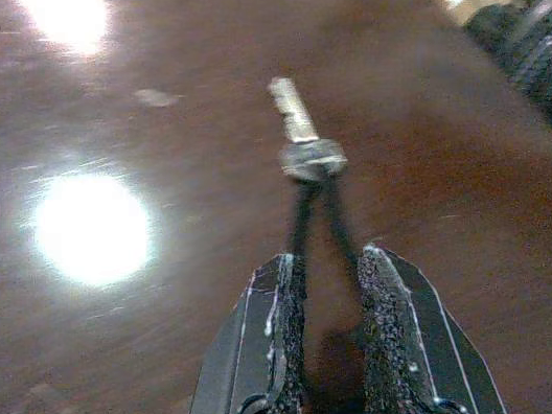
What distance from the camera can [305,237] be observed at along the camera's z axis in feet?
0.488

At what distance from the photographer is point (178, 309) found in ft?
0.455

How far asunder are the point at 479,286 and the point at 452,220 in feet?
0.083

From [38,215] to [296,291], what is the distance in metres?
0.109

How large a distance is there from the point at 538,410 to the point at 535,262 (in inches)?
1.88

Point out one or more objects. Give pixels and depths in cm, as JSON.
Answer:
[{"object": "key", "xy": [303, 137], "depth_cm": 16.8}]

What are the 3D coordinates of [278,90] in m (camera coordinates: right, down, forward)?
(0.001, -0.050, 0.181)

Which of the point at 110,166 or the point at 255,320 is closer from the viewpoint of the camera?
the point at 255,320

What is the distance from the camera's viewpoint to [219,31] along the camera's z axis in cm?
19.9

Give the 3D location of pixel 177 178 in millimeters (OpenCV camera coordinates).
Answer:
(-38, -11, 163)

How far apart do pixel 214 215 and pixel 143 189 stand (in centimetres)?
3.0

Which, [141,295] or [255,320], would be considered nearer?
[255,320]

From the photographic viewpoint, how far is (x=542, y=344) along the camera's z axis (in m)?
0.132

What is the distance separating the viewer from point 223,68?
0.188 meters

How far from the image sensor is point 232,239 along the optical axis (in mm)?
150

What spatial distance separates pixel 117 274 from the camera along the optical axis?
0.144m

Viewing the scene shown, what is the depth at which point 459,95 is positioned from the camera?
17.9 centimetres

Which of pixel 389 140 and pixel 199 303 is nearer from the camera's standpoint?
pixel 199 303
